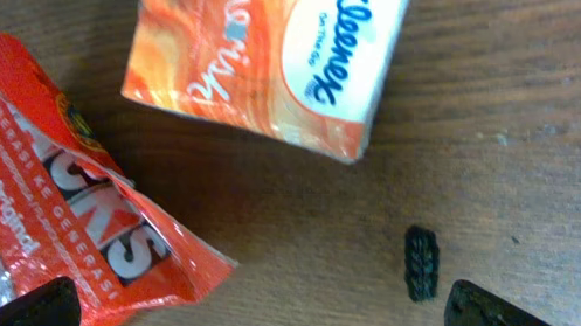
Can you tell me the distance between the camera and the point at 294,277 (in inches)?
5.27

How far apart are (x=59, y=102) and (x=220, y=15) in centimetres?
7.0

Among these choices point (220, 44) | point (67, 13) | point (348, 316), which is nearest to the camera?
point (220, 44)

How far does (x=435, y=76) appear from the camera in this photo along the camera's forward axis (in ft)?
0.381

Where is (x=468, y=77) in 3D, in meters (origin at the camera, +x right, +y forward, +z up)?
(0.051, 0.114, 0.025)

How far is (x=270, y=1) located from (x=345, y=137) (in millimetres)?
41

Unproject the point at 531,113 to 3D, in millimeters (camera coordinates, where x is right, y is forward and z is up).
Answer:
(67, 110, 14)

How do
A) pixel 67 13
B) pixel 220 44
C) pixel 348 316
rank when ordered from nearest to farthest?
pixel 220 44
pixel 348 316
pixel 67 13

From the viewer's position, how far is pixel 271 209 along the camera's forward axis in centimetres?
13.4

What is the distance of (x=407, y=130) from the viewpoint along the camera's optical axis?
119mm

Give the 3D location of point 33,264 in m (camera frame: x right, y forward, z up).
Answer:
(-0.087, 0.121, -0.034)

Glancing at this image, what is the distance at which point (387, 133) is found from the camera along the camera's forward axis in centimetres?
12.1

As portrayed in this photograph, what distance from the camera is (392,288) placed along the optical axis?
0.124m

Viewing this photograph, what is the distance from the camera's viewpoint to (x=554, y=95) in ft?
0.355

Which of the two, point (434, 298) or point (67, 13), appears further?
point (67, 13)

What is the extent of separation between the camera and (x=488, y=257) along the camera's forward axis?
11.6cm

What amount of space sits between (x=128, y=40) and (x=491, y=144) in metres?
0.134

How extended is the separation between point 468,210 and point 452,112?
0.029 m

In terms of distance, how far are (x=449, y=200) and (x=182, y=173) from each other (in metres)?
0.093

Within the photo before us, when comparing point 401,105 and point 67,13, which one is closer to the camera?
point 401,105

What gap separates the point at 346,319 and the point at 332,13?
97 millimetres

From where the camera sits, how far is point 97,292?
11.7cm

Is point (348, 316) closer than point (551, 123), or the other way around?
point (551, 123)
